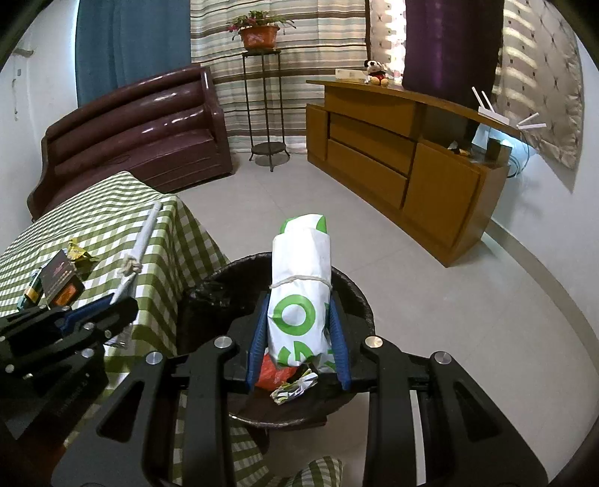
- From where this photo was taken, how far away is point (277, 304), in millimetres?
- Somewhere near 101 millimetres.
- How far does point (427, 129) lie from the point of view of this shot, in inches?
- It's about 30.3 inches away.
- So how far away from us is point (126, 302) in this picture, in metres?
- The depth is 0.112 metres.
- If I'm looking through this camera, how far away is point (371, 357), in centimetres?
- Estimated at 6.9 centimetres.
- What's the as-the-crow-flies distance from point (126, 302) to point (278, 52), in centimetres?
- Looks like 178.3 centimetres.
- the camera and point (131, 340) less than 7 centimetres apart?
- No.
